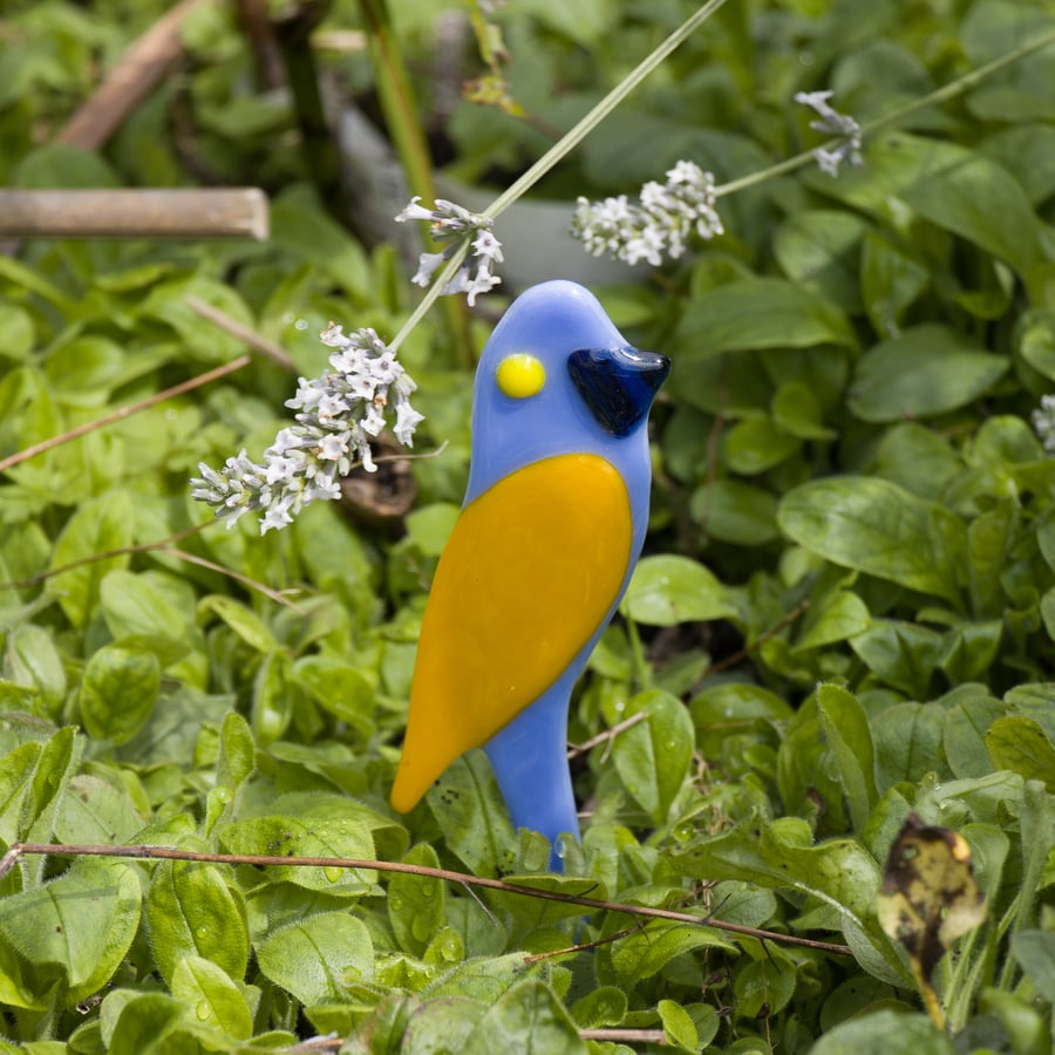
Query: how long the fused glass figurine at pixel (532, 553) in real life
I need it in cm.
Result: 10.7
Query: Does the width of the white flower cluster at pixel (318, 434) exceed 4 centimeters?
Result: No
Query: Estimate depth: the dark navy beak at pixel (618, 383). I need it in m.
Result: 0.389
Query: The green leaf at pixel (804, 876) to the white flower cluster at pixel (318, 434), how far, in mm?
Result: 131
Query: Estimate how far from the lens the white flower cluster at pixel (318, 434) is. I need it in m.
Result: 0.370
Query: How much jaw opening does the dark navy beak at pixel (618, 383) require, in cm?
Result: 1.7
